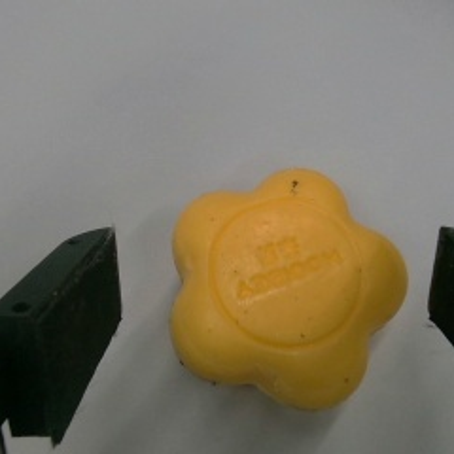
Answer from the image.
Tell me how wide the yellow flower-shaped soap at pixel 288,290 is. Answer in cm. About 6.0 cm.
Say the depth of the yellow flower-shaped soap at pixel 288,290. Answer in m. About 0.101 m.
